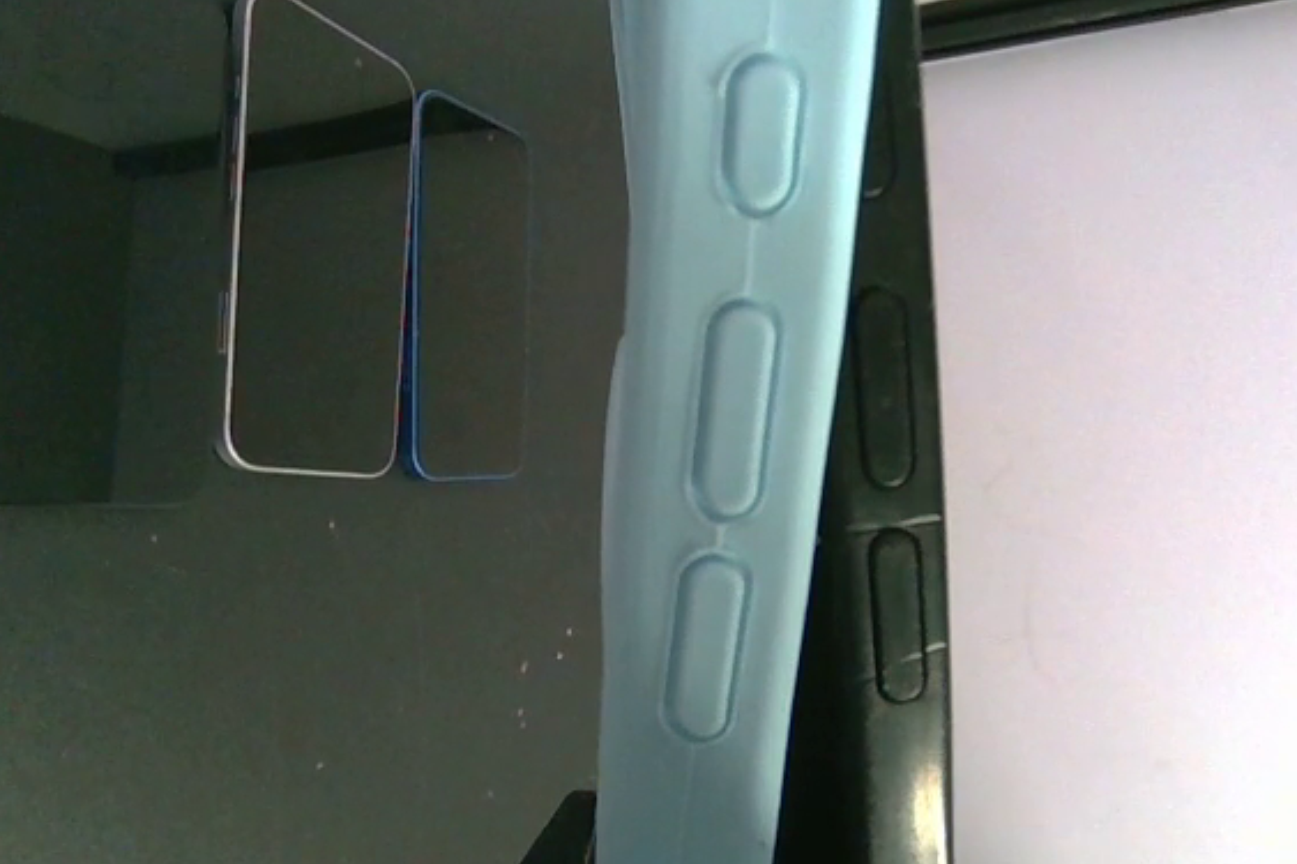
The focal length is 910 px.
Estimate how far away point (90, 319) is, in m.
0.230
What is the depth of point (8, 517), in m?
0.219
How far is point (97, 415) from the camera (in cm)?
23.4
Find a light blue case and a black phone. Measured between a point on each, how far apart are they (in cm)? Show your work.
Light blue case: at (740, 54), depth: about 4.4 cm
Black phone: at (471, 236), depth: about 36.7 cm
Difference across the image: about 12.2 cm
Depth difference = 36.7 - 4.4 = 32.3 cm
Straight-line distance = sqrt(difference across the image^2 + depth difference^2) = sqrt(12.2^2 + 32.3^2) = 34.5 cm
